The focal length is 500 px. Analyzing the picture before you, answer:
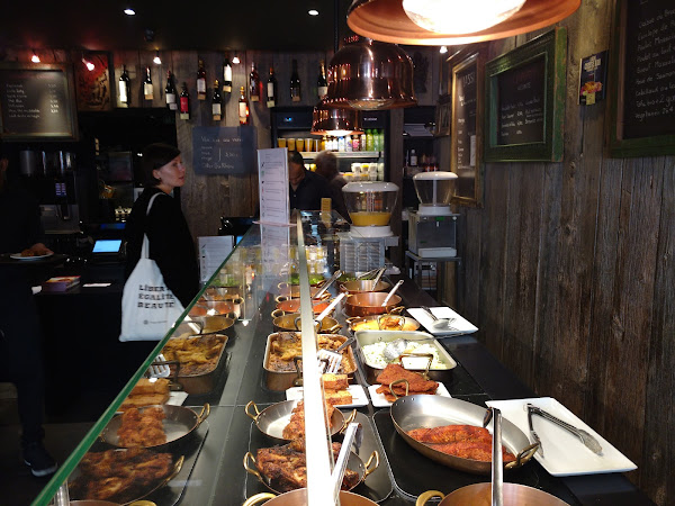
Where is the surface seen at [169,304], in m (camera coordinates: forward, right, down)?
(3.32, -1.11, 0.34)

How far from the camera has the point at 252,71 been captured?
21.8 feet

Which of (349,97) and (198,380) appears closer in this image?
(198,380)

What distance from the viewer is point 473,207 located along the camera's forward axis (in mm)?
4375

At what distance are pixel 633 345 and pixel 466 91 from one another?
9.47 feet

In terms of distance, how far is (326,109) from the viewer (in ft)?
12.0

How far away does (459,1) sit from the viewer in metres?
1.26

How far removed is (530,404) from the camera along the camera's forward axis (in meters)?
1.67

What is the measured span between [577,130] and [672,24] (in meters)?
0.78

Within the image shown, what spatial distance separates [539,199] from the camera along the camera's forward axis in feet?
10.6

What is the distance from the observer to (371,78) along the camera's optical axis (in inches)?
84.2

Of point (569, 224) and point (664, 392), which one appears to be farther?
point (569, 224)

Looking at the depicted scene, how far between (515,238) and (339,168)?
384 cm

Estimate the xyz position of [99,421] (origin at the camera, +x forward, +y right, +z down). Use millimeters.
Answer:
(808, -382, 270)

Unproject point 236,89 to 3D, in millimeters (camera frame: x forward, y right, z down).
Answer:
(6797, -1358, -2208)

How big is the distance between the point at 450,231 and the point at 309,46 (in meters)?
3.38

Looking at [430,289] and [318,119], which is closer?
[318,119]

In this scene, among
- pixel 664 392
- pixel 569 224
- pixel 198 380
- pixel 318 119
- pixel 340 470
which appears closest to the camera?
pixel 340 470

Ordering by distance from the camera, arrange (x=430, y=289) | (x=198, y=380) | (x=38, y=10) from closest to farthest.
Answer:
(x=198, y=380)
(x=38, y=10)
(x=430, y=289)

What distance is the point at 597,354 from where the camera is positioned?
2.65m

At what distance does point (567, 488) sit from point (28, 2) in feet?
17.9

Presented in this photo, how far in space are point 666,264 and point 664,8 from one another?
1.07m

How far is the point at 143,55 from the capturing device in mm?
6668
